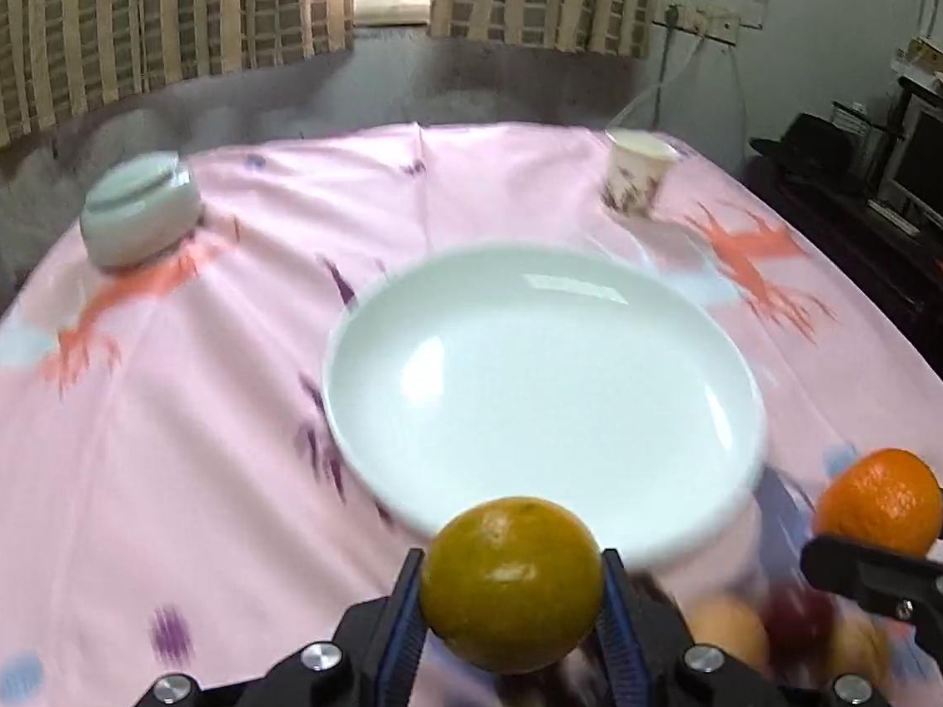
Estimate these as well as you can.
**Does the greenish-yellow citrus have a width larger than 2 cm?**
Yep.

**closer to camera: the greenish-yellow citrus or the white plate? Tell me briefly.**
The greenish-yellow citrus, I think.

